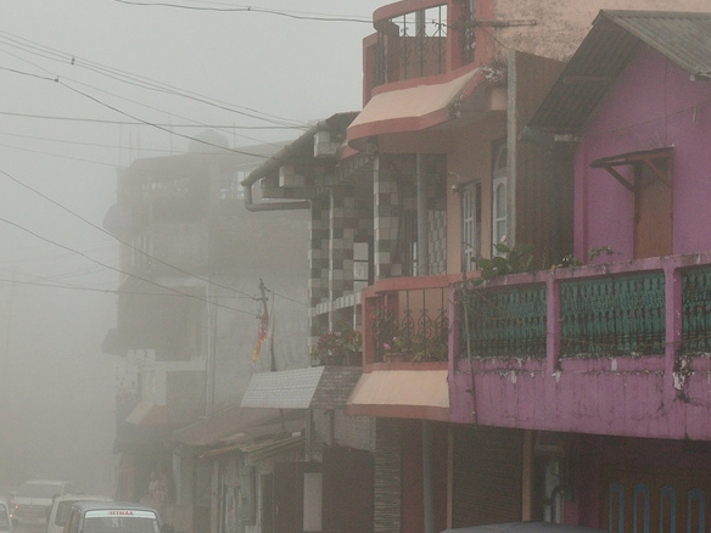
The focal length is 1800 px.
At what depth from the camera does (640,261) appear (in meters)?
16.4

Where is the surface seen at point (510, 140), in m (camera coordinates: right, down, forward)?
(1.69, -1.40, 20.23)

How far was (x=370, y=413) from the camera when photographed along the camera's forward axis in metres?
23.5

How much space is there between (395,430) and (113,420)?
175ft

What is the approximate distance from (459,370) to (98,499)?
16.0 m

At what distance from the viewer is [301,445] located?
108 ft

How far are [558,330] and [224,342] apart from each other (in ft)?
123

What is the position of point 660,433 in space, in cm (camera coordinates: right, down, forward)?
(259, 143, 1613)

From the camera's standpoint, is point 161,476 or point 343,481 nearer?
point 343,481

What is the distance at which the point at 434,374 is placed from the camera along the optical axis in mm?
22022

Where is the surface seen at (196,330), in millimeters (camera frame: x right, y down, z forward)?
(-5080, 2059, 57786)

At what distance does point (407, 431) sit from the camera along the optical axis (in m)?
26.4

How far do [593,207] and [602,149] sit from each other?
77cm

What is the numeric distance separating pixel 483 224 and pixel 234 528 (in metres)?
19.1

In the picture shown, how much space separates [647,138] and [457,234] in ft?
20.5

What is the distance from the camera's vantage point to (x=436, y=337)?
22.3m

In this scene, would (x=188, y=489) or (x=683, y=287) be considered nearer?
(x=683, y=287)

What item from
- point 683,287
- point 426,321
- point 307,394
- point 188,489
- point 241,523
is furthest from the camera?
point 188,489

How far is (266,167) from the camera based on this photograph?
98.8ft

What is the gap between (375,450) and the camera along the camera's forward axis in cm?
2706

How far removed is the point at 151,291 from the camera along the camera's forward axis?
2393 inches

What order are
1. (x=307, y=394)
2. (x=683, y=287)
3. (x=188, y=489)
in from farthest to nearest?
(x=188, y=489) → (x=307, y=394) → (x=683, y=287)

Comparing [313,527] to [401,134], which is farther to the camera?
[313,527]
